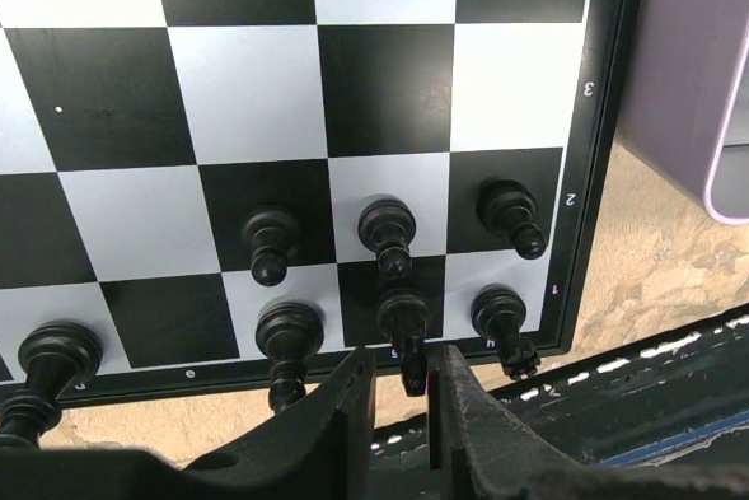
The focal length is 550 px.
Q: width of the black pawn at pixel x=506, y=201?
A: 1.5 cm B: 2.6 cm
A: A
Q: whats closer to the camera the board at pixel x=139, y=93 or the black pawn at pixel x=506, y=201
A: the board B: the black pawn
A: A
